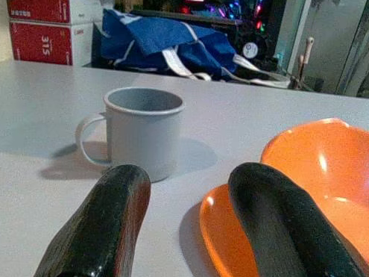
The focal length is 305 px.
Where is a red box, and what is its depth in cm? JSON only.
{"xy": [51, 43], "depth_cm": 71.5}
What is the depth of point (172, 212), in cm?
26.6
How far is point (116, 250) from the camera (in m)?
0.06
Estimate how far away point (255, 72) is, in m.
0.80
